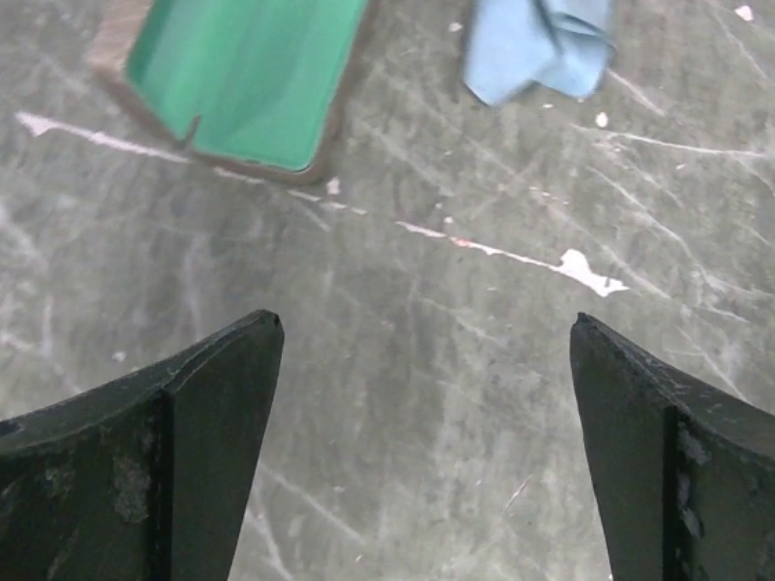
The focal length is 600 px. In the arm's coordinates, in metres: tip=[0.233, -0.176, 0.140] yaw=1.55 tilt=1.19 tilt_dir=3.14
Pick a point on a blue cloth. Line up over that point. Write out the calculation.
Blue cloth: pixel (540, 20)
Spot straight below the gripper: (445, 375)
Error right in the picture ≈ 0.046 m
Error up in the picture ≈ 0.171 m
Picture right, in the arm's axes = (cos(yaw), sin(yaw)) = (cos(1.55), sin(1.55)) = (0.021, 1.000)
Picture up, in the arm's axes = (-sin(yaw), cos(yaw)) = (-1.000, 0.021)
Move = error right × picture right + error up × picture up = 0.046 × (0.021, 1.000) + 0.171 × (-1.000, 0.021) = (-0.170, 0.050) m
Goal = tip + move = (0.233, -0.176) + (-0.170, 0.050) = (0.063, -0.126) m
Distance to move = √((-0.170)² + 0.050²) = 0.177 m
Lined up before moving (within 0.02 m)? 0.177 ≥ 0.02, so no
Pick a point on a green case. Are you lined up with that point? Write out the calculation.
Green case: pixel (250, 42)
Spot straight below the gripper: (445, 375)
Error right in the picture ≈ -0.108 m
Error up in the picture ≈ 0.175 m
Picture right, in the arm's axes = (cos(yaw), sin(yaw)) = (cos(1.55), sin(1.55)) = (0.021, 1.000)
Picture up, in the arm's axes = (-sin(yaw), cos(yaw)) = (-1.000, 0.021)
Move = error right × picture right + error up × picture up = -0.108 × (0.021, 1.000) + 0.175 × (-1.000, 0.021) = (-0.177, -0.104) m
Goal = tip + move = (0.233, -0.176) + (-0.177, -0.104) = (0.056, -0.280) m
Distance to move = √((-0.177)² + (-0.104)²) = 0.205 m
Lined up (within 0.02 m)? 0.205 ≥ 0.02, so no
